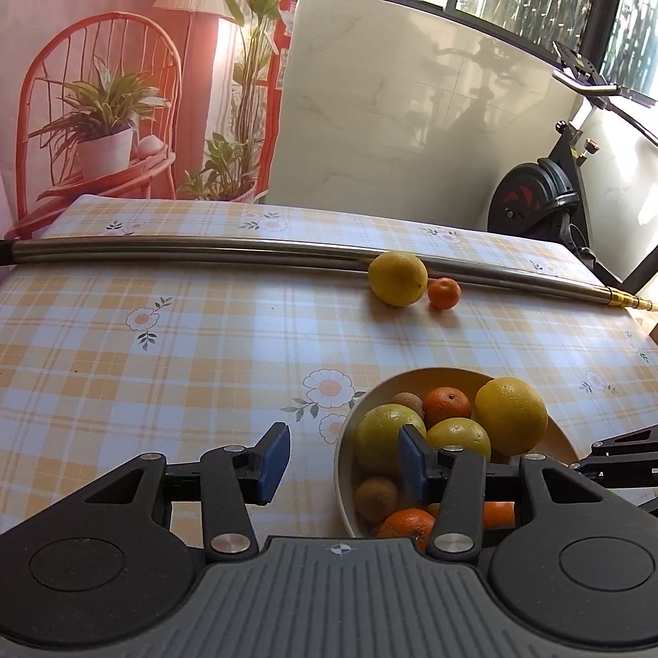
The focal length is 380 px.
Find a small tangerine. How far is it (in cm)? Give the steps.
Location: (444, 293)
Edges: (427, 297), (460, 290)
Span in pixels = sqrt((460 - 427)**2 + (297 - 290)**2) = 34 px
Actual span ~ 3.7 cm
Depth = focal length * actual span / span in pixels = 380 * 3.7 / 34 = 41.4 cm
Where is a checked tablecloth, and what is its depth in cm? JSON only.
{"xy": [146, 365], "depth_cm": 27.2}
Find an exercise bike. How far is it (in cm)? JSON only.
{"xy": [576, 202], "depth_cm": 103.1}
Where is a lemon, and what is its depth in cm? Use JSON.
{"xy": [396, 279], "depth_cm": 35.9}
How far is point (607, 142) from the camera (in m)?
1.078
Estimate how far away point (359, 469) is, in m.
0.225
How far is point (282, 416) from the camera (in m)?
0.267
